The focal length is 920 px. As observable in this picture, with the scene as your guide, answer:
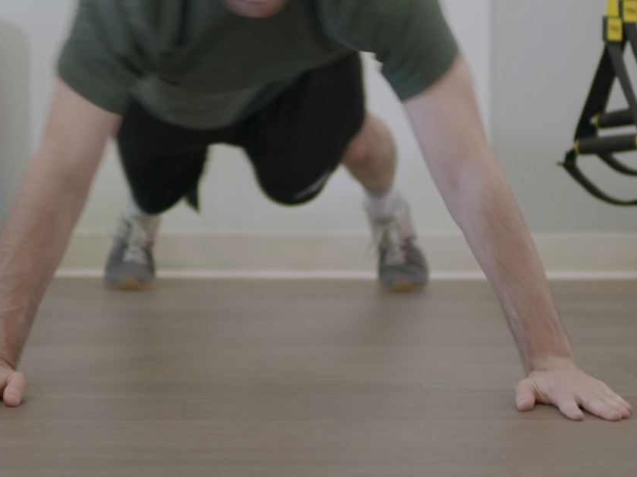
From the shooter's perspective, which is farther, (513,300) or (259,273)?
(259,273)

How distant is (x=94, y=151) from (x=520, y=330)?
63 cm

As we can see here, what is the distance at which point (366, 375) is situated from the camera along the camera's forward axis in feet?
4.94

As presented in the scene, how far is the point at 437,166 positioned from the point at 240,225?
68.7 inches

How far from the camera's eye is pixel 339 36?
1.23 m

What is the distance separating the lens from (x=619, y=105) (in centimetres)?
289

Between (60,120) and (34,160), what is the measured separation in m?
0.07

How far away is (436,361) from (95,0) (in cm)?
85

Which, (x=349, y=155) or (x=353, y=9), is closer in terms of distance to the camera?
(x=353, y=9)

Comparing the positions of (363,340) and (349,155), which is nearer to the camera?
(363,340)

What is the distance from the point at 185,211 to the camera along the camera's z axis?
2968 mm

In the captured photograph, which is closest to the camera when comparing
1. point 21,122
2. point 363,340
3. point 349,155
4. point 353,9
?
point 353,9

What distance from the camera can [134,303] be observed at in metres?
2.34

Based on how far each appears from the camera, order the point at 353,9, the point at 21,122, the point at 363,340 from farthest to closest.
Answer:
the point at 21,122
the point at 363,340
the point at 353,9

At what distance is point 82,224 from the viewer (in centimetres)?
299

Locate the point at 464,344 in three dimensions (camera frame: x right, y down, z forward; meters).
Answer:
(0.28, 0.21, 1.80)

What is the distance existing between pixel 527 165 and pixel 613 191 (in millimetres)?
283

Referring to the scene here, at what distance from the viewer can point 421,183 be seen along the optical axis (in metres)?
2.99

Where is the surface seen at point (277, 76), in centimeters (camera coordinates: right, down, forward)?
(-7, -26, 146)

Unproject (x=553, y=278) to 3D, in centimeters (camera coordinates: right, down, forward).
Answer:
(74, 13, 294)

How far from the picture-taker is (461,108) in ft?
4.16

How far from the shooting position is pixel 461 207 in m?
1.28

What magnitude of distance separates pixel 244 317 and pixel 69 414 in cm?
93
